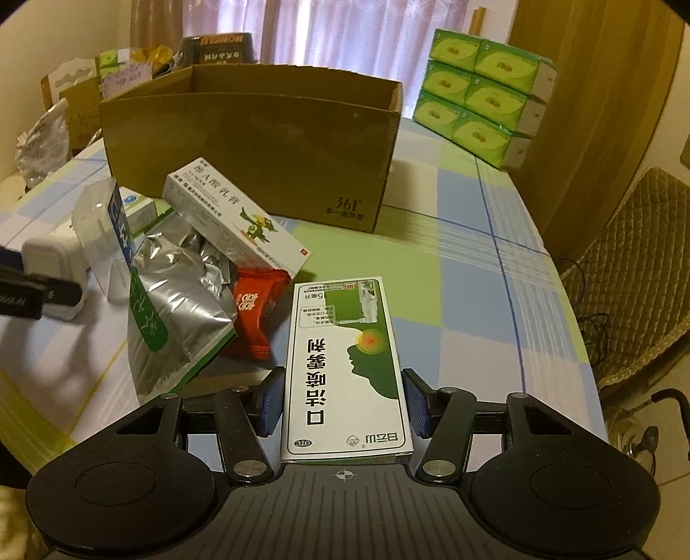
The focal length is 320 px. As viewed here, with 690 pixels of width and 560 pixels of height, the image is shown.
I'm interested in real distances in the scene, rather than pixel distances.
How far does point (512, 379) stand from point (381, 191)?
22.7 centimetres

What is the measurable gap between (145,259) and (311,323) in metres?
0.16

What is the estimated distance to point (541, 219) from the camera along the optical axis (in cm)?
87.6

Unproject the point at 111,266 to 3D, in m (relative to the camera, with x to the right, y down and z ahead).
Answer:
(-0.197, -0.028, 0.221)

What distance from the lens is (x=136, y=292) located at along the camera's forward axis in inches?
7.69

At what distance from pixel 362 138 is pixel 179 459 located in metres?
0.30

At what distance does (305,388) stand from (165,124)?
0.34m

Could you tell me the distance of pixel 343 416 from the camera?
0.12m

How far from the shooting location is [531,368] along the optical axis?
0.26 metres

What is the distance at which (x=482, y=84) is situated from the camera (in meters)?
0.54

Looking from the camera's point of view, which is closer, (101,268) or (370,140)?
(101,268)

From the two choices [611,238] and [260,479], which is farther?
[611,238]

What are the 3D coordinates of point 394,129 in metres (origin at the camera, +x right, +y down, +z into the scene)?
(0.048, -0.162, 0.274)

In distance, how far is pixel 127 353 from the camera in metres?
0.22

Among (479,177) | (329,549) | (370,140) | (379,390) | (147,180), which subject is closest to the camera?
(329,549)

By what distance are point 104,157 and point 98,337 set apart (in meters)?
0.45

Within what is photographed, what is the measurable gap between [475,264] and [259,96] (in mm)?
300

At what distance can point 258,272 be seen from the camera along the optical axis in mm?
260

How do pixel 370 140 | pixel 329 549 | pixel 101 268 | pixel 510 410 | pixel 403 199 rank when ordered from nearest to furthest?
pixel 329 549
pixel 510 410
pixel 101 268
pixel 370 140
pixel 403 199

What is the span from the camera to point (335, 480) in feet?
0.20

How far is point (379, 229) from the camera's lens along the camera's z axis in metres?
0.38

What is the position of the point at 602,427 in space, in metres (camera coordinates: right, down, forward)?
(0.252, 0.124, 0.220)
